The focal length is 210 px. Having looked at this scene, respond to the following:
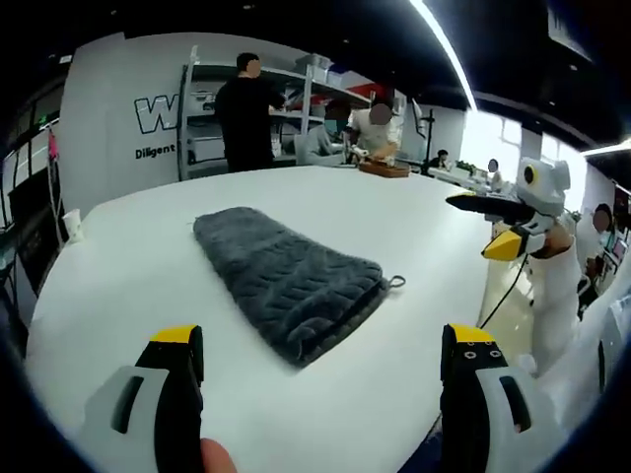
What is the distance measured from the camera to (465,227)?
57.9cm

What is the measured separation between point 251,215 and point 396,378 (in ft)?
1.244

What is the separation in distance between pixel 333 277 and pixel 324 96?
12.282 feet

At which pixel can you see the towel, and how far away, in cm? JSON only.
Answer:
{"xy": [287, 280], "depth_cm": 23.9}

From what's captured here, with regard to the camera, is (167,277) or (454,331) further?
(167,277)

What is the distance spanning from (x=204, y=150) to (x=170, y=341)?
240.2cm

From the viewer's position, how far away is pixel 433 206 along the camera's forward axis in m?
0.757

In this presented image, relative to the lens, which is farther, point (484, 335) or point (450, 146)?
point (450, 146)

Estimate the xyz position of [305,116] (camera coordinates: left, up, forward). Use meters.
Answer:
(0.178, 1.520, 2.340)

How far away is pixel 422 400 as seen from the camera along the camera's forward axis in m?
0.134

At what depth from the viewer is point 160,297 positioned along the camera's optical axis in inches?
8.77

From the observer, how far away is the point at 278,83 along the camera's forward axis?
2383mm

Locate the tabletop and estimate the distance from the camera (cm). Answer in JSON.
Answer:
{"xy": [394, 228], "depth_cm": 50.8}

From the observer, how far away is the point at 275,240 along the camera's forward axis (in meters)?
0.331

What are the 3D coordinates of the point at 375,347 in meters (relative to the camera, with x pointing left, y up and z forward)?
(-0.061, -0.120, 0.199)

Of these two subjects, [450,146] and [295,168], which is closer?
[295,168]

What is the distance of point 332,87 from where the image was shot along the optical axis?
8.086 ft

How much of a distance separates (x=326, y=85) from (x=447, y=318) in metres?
3.106

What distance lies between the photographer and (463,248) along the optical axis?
0.429m
